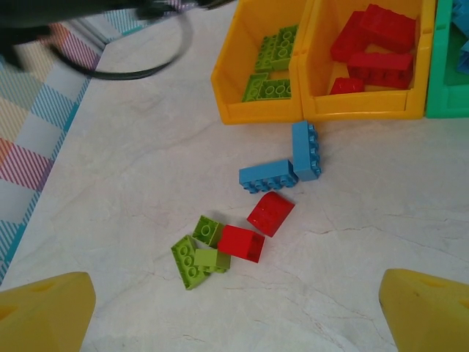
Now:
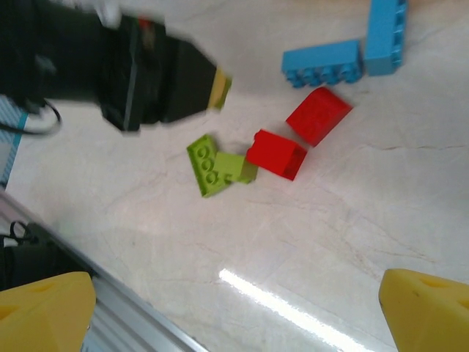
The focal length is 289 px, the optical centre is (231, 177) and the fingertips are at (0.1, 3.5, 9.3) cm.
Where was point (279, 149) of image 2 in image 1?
[241, 237]
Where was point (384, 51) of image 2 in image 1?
[306, 165]
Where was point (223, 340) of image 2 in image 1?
out of view
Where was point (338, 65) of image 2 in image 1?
[277, 176]
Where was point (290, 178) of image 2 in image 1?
[254, 261]
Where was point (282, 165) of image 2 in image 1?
[245, 249]
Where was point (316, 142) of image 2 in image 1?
[272, 233]
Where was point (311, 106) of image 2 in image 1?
[264, 206]
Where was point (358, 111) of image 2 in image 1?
[299, 207]
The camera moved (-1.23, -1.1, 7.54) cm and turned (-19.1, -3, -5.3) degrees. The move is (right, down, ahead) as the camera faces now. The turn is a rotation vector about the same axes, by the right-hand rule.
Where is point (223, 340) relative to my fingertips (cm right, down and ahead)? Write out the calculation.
Match in image 1: out of view, so can't triangulate
Depth by eye ≈ 28.1 cm
Right of the camera ≈ -0.7 cm
Down from the camera ≈ 16.1 cm
Offset = (right, down, depth) − fingertips = (-0.7, 16.1, 28.1) − (0.1, 3.5, 9.3) = (-0.8, 12.6, 18.8) cm
Would closing now pinch that exact spot? no
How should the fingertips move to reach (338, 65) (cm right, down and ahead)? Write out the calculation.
Match in image 1: (277, 176)
Lens distortion: small
With the camera's turn undone = (277, 176) rotated by (19.1, 3, 5.3) degrees = (300, 81)
Disparity in x = 300 − 338 = -38 px
Pixels from centre = 300 − 231 = 69 px
Depth = (focal length × move right − pixels from centre × move ahead) ÷ disparity = (289 × (-1.23) − 69 × 7.54) ÷ (-38) = (-355.47 − 520.26) ÷ (-38) = -875.73 ÷ (-38) = 23.0 cm
Right of the camera = (x − centre x) × depth ÷ focal length = (338 − 231) × 23.0 ÷ 289 = 8.5 cm
Down from the camera = (y − centre y) × depth ÷ focal length = (65 − 177) × 23.0 ÷ 289 = -8.9 cm
Offset = (right, down, depth) − fingertips = (8.5, -8.9, 23.0) − (0.1, 3.5, 9.3) = (8.4, -12.4, 13.7) cm
Would closing now pinch that exact spot? no
